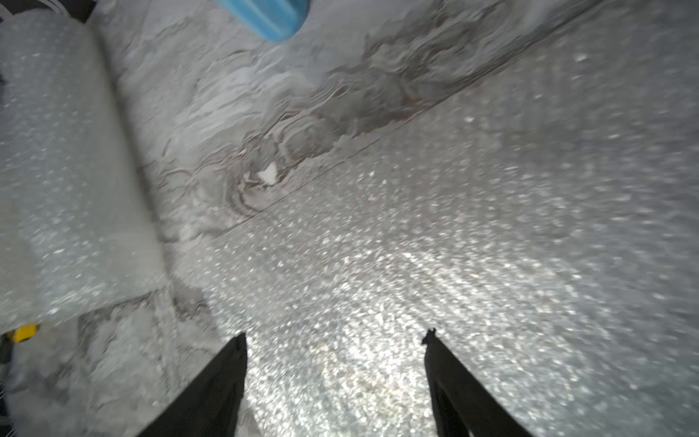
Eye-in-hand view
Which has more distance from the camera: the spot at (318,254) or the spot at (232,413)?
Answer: spot at (318,254)
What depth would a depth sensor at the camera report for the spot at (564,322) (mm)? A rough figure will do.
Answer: 153
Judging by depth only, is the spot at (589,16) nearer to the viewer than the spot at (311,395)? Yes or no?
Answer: Yes.
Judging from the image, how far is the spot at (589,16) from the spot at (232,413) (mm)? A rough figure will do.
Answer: 255
